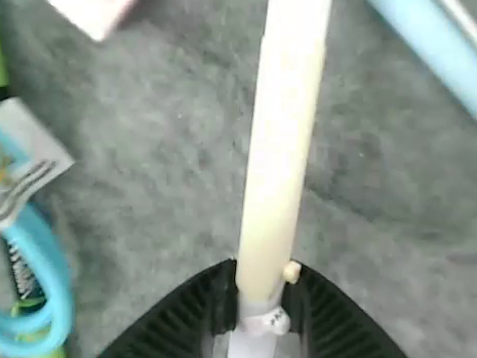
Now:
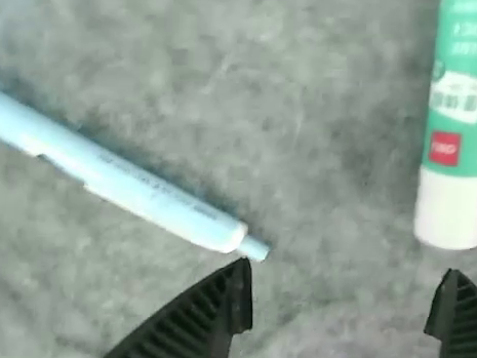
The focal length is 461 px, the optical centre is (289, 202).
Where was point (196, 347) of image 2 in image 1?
on the gripper
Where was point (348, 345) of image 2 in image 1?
out of view
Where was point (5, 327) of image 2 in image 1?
[219, 138]
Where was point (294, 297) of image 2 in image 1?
out of view
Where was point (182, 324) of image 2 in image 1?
on the gripper
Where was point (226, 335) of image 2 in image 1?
on the gripper
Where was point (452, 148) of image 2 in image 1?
out of view
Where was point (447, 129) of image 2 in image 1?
out of view
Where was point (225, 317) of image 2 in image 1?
on the gripper
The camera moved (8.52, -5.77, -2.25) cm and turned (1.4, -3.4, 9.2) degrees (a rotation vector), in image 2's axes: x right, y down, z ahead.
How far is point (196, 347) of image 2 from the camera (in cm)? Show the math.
Match in image 1: it moves with the camera, so can't triangulate
Depth ≈ 9.7 cm
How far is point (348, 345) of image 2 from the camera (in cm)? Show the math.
Match in image 1: out of view, so can't triangulate
Depth ≈ 16.6 cm
